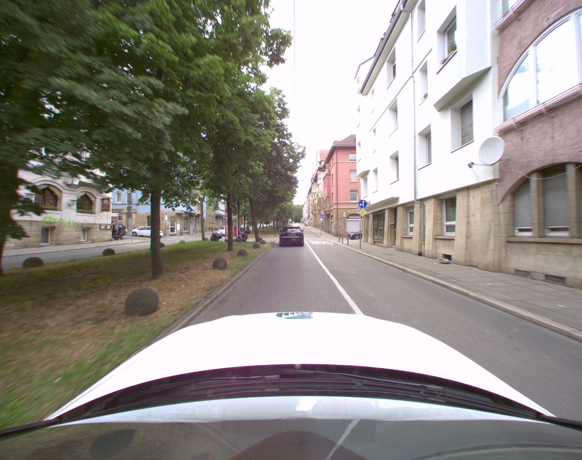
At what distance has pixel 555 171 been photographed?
5903 mm

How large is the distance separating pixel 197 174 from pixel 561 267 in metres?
16.1

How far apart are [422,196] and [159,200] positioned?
11.5 meters

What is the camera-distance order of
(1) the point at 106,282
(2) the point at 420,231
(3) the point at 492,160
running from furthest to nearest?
(2) the point at 420,231 → (3) the point at 492,160 → (1) the point at 106,282

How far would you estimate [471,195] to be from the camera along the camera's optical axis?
8.39m

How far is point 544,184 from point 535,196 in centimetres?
36

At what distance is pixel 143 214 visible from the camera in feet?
115

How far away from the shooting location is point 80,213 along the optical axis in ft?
64.6

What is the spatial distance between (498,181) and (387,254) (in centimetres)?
573

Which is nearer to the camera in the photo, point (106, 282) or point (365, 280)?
point (106, 282)

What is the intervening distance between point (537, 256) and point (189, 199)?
16568 millimetres

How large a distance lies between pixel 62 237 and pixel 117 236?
6.57m

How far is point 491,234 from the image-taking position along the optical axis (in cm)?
741

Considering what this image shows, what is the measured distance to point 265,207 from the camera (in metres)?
22.3

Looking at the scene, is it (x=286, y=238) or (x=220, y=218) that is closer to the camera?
(x=286, y=238)

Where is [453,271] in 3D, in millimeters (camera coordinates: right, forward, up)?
(5411, 7592, -1348)

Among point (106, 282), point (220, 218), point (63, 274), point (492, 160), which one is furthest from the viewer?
point (220, 218)

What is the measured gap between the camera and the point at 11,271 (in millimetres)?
7029

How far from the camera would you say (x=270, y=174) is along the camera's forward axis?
1289 centimetres

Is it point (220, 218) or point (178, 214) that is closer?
point (178, 214)

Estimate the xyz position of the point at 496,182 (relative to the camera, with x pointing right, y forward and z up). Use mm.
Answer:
(6242, 6870, 1421)

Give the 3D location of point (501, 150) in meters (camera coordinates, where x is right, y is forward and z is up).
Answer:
(6.50, 6.95, 2.42)

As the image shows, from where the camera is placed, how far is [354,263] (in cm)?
985
